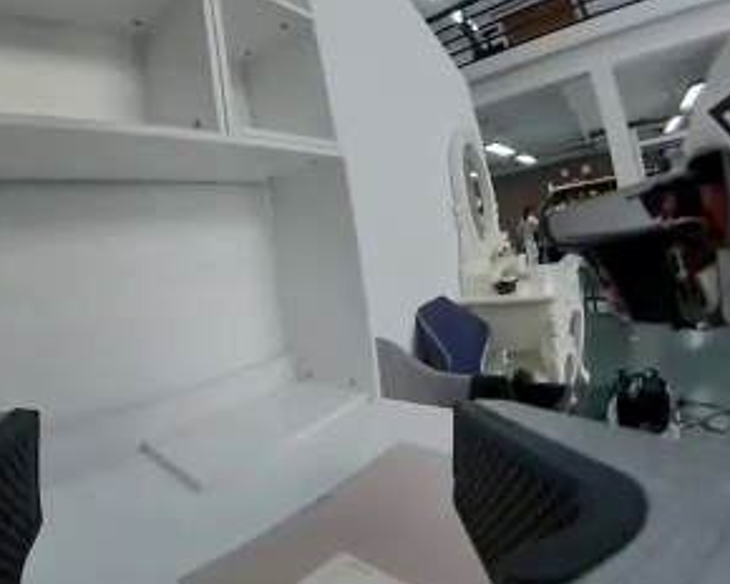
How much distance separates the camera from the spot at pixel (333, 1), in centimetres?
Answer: ~118.7 cm
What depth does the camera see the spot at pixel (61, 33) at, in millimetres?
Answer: ~444 mm
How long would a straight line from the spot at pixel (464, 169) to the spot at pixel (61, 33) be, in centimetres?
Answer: ~186.3 cm
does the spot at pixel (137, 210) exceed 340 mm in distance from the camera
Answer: yep
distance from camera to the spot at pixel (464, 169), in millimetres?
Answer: ~1962 mm
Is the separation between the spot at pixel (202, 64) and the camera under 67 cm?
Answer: yep
